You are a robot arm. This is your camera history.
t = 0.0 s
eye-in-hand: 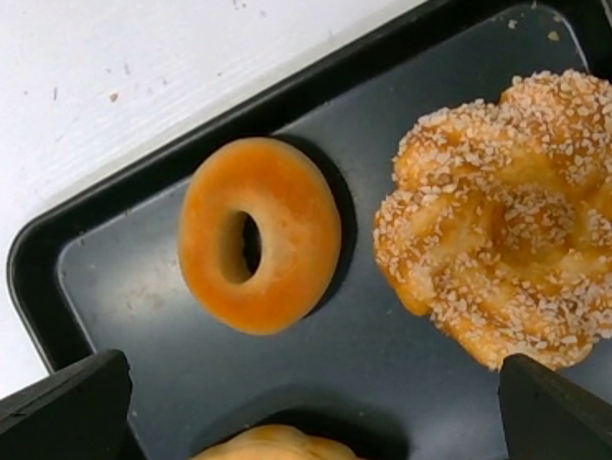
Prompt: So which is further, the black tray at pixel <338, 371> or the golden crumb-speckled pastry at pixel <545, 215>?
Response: The black tray.

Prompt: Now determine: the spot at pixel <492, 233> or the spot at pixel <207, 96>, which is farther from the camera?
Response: The spot at pixel <207, 96>.

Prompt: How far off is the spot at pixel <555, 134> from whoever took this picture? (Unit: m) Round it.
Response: 0.24 m.

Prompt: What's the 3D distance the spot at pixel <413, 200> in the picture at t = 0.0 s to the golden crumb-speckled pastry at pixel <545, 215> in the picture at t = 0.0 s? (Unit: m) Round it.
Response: 0.06 m.

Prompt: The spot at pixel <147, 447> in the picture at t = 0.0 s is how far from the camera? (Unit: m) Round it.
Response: 0.38 m.

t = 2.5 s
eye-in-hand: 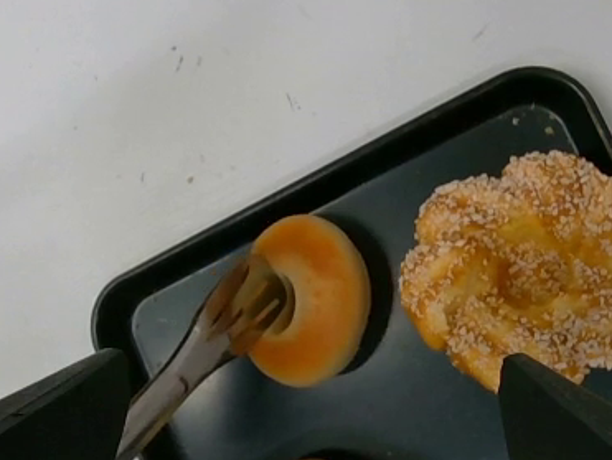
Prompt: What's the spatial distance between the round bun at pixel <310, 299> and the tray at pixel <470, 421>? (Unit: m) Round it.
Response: 0.12 m.

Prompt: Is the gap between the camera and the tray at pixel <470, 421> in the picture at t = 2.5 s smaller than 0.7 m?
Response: Yep.

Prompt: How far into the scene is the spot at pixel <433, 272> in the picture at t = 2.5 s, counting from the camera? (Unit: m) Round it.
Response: 0.30 m.

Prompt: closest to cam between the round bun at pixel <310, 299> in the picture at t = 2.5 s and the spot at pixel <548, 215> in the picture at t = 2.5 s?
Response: The spot at pixel <548, 215> in the picture at t = 2.5 s.

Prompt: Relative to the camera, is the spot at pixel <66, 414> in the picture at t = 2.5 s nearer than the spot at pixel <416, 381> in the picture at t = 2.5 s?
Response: Yep.

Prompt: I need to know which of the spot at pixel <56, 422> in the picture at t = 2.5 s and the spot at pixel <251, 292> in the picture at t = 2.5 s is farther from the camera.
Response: The spot at pixel <251, 292> in the picture at t = 2.5 s.

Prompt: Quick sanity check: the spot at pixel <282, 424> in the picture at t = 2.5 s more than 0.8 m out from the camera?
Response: Nope.

